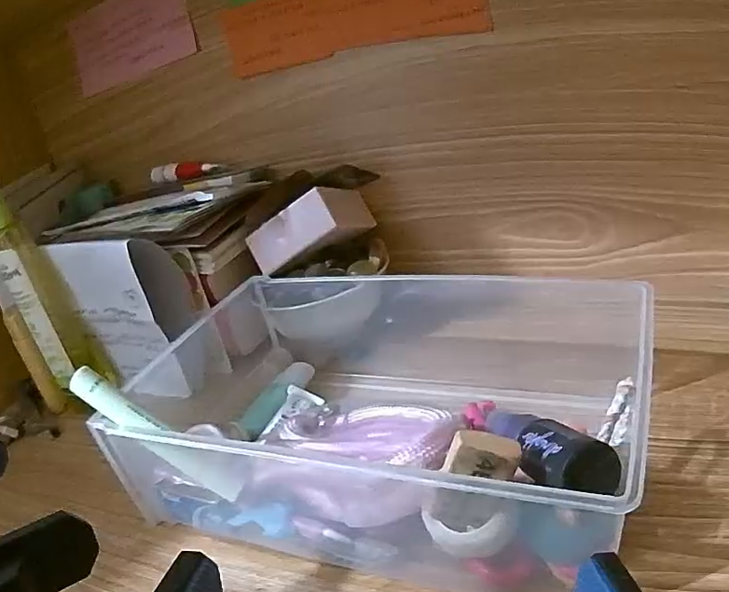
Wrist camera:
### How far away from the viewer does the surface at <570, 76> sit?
Around 35.7 centimetres.

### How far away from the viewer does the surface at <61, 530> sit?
Around 11.9 centimetres.

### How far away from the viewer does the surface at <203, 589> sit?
Around 9.8 centimetres.

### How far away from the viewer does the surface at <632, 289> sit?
Around 28.0 centimetres.

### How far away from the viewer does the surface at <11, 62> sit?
Around 49.9 centimetres.

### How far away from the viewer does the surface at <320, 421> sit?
Around 31.3 centimetres.

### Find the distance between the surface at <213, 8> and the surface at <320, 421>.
Around 34.7 centimetres.

